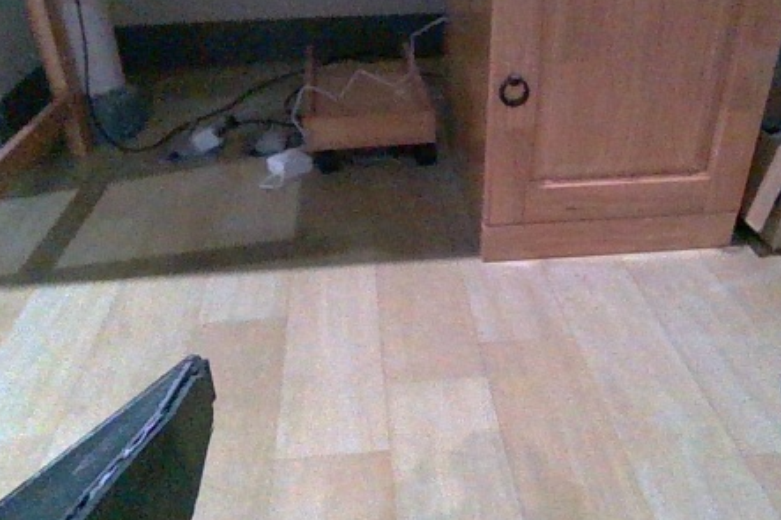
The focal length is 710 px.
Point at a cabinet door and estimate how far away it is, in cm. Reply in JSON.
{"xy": [630, 59], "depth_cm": 96.3}
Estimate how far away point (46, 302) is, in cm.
102.0
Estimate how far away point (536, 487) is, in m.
0.732
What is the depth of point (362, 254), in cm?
111.0
